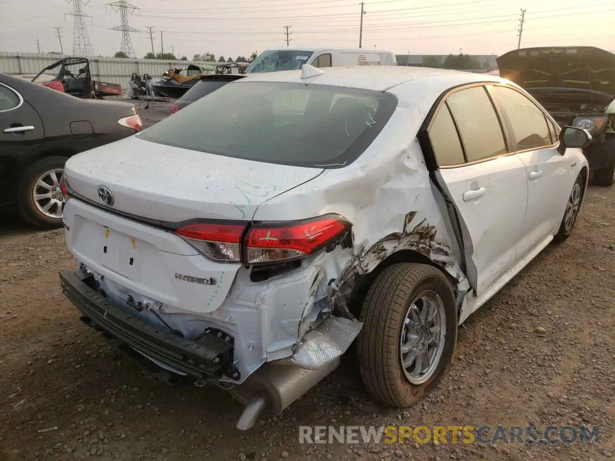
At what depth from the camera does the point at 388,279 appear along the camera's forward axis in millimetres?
2359

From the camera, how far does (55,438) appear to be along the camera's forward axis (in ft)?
7.71

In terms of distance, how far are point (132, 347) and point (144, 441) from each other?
507 millimetres

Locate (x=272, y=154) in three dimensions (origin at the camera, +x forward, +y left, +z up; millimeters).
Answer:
(2320, 163, 357)

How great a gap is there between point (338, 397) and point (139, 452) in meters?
1.02

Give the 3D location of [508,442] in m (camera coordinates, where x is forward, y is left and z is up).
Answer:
(2.39, -0.97, -1.03)

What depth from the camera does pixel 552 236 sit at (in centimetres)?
435

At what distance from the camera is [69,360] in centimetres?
294

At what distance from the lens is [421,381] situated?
8.55ft

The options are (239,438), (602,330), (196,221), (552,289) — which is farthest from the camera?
(552,289)

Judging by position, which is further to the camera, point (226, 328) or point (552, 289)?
point (552, 289)

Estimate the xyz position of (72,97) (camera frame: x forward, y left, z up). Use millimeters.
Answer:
(5297, 2516, 1432)

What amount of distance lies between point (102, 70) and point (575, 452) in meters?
39.1

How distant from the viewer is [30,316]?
3.42 metres

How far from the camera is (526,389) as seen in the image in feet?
9.05

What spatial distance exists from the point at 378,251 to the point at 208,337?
2.77 ft

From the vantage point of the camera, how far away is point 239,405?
2596 mm

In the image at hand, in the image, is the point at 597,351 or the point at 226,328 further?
the point at 597,351

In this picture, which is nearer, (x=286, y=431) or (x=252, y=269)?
(x=252, y=269)

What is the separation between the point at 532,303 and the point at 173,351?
2877mm

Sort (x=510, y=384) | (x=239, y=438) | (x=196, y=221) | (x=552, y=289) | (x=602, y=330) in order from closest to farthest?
(x=196, y=221), (x=239, y=438), (x=510, y=384), (x=602, y=330), (x=552, y=289)

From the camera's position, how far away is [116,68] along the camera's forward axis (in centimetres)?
3669

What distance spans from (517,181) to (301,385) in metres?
2.03
